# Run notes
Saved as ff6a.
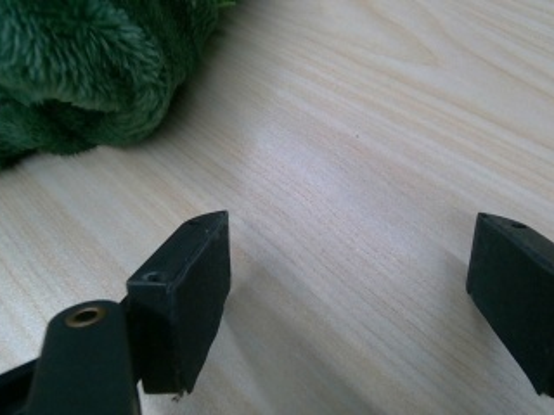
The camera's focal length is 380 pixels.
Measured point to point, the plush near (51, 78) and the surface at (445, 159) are 11.9 cm apart.
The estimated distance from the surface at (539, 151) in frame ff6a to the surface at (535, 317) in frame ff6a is 8.3 cm.
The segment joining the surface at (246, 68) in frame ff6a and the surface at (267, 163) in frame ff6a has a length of 4.8 cm.
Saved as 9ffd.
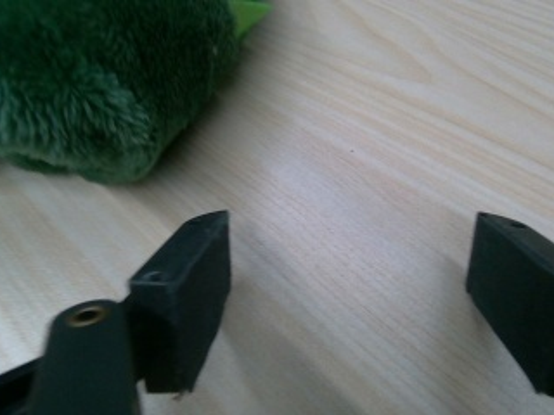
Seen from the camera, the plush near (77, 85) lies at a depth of 10.3 cm.
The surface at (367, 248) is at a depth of 11.2 cm.
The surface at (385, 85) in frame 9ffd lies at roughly 14.6 cm from the camera.
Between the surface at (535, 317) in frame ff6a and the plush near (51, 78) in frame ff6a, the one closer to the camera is the surface at (535, 317) in frame ff6a.
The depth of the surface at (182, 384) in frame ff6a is 6.8 cm.
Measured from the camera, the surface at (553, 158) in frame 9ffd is 12.1 cm away.
